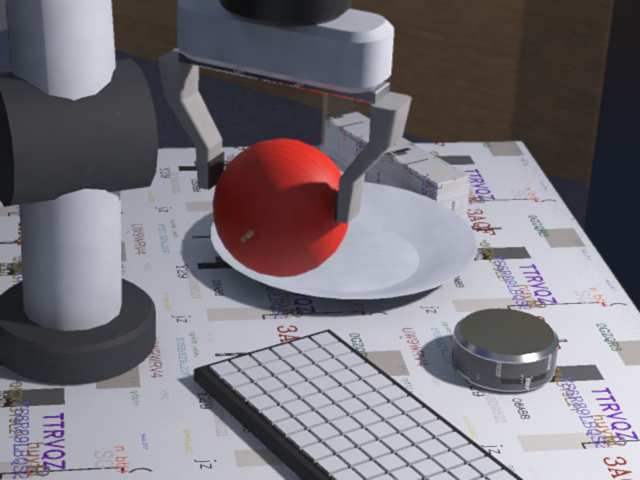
Say the depth of the keyboard at (342,415). Answer in m.
Answer: about 1.21 meters
Need the farther of the can at (504,350) and the box at (398,163) from the camera.
Answer: the box
Depth to the spot at pixel (417,409), please. Answer in m.
Answer: about 1.22 meters
